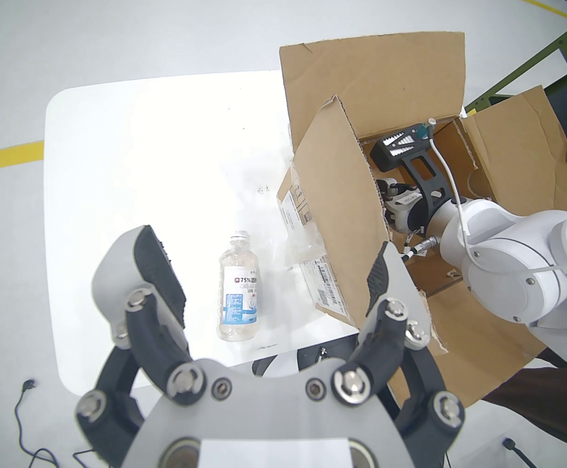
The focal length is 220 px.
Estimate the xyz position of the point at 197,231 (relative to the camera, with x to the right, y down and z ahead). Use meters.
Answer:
(-0.162, -0.005, 0.408)

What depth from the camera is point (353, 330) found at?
44.7cm

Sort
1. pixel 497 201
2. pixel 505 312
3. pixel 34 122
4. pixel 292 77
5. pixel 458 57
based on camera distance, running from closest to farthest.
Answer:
pixel 505 312, pixel 292 77, pixel 458 57, pixel 497 201, pixel 34 122

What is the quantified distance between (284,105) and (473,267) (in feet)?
1.513

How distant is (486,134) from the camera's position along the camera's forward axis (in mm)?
355

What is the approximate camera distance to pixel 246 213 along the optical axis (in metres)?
0.433

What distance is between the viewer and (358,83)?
261 mm

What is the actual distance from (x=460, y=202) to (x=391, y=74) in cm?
17.5

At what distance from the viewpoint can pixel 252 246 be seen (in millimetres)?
425

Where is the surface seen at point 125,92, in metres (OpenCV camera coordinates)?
(-0.328, -0.295, 0.421)

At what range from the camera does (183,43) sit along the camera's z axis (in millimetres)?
1144

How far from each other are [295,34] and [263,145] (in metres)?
1.351

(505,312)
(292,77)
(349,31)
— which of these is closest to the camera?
(505,312)

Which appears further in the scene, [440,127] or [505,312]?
[440,127]

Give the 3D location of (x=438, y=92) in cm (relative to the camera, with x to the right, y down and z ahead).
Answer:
(21.9, -19.9, 30.7)

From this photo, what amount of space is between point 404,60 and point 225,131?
32.9cm

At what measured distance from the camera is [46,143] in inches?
14.81

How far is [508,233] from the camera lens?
198 millimetres

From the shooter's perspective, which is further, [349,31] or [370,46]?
[349,31]

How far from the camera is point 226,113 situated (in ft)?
1.504

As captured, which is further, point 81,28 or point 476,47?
point 476,47

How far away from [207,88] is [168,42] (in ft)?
3.653

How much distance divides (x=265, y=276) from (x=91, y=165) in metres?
0.400
